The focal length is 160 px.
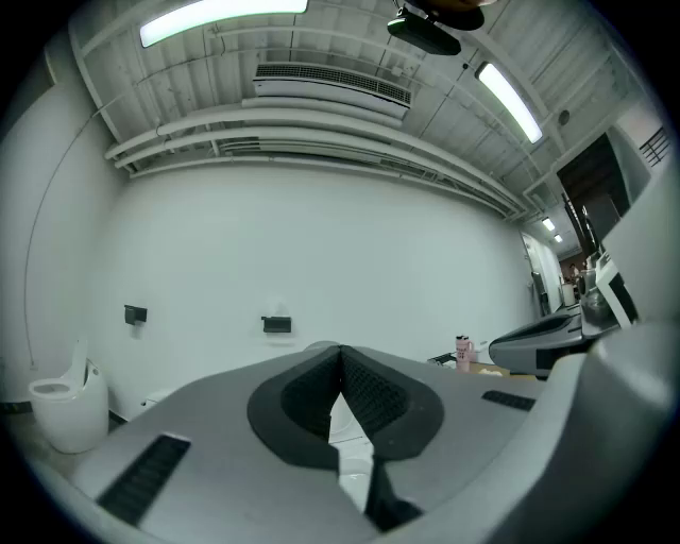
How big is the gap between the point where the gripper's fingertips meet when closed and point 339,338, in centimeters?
98.5

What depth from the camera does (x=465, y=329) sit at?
1235mm

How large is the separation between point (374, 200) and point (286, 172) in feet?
2.926

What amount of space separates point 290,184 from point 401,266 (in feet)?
3.978

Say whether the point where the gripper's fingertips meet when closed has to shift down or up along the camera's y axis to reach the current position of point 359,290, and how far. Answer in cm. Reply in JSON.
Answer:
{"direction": "down", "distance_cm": 9.2}

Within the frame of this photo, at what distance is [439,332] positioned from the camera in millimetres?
1170

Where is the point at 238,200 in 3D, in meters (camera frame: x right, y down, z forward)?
(-0.843, -0.597, 1.165)

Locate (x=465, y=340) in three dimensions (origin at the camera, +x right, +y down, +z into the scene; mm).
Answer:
(820, 450, 817)

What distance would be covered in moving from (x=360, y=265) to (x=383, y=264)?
0.193m

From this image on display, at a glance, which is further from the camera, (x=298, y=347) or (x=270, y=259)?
(x=270, y=259)

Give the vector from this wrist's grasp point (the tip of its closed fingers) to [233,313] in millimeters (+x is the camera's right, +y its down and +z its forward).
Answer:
(-691, 230, 806)

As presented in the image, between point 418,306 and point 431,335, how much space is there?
0.272m

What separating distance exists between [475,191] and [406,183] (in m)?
1.250

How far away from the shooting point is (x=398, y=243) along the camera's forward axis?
135.4 centimetres

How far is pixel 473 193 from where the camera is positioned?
1.831m

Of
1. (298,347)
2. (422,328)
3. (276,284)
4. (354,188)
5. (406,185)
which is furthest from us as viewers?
(406,185)

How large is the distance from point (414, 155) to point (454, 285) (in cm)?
135.1

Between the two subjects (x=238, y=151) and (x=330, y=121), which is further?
(x=238, y=151)

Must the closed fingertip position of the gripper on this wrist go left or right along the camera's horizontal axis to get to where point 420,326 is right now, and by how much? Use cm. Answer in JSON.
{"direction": "right", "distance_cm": 64.5}

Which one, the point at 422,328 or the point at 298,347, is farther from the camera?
the point at 422,328

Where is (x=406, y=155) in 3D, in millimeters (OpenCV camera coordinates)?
(674, -1136, 1308)

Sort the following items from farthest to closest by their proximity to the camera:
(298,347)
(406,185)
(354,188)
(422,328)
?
(406,185) → (354,188) → (422,328) → (298,347)

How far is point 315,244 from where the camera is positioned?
3.872ft

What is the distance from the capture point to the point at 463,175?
1.483 m

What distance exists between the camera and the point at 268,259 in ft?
3.519

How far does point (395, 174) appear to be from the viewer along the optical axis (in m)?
1.523

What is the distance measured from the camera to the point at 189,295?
0.875m
